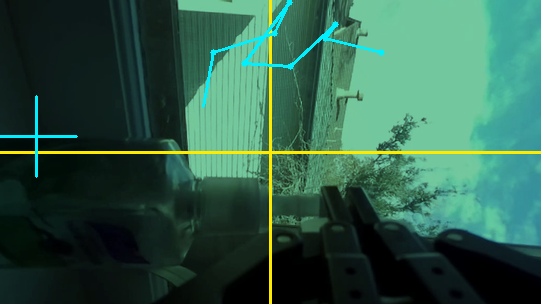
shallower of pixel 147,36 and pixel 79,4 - pixel 79,4
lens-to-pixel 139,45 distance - 241 mm
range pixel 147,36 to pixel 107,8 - 40 mm
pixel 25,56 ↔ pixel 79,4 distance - 47 mm
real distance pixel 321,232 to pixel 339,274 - 31 mm
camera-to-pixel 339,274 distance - 94 mm
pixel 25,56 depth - 224 mm
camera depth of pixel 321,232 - 125 mm
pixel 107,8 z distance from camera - 212 mm
